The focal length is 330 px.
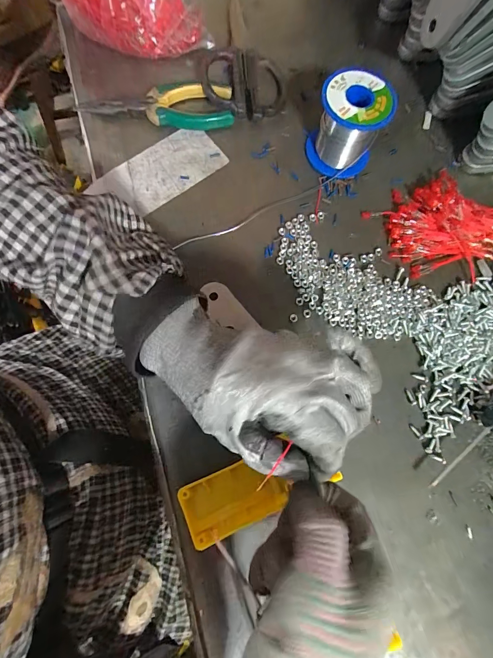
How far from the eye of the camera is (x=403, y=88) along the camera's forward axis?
37.5 centimetres

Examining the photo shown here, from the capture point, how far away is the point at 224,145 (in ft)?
1.129

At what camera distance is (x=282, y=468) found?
191 millimetres

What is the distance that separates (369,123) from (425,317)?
17.6 cm

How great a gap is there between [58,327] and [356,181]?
417 mm

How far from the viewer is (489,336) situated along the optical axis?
305 millimetres

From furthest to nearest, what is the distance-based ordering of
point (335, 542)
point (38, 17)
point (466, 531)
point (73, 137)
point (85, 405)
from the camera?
point (73, 137) > point (38, 17) > point (85, 405) > point (466, 531) > point (335, 542)

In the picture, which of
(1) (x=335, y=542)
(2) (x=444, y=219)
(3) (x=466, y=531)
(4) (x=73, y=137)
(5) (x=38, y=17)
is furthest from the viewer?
(4) (x=73, y=137)

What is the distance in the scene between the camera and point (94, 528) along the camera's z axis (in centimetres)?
28.7

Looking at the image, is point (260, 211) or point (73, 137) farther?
point (73, 137)

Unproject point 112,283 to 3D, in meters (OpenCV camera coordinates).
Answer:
(-0.080, -0.027, 0.197)

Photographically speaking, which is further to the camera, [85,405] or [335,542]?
[85,405]

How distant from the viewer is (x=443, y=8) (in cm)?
26.4

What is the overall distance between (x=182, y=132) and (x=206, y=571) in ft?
1.306

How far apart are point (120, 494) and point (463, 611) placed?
1.015ft

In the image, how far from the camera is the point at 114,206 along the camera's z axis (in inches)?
9.47

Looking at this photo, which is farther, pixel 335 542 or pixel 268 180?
pixel 268 180

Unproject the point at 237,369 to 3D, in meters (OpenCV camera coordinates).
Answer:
(-0.005, 0.023, 0.181)

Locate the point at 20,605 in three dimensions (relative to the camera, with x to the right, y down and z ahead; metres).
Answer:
(-0.124, 0.152, 0.180)

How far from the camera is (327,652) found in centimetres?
14.1

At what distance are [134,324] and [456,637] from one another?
34.5cm

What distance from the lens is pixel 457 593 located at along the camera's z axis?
0.265m

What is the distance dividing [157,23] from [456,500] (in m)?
0.529
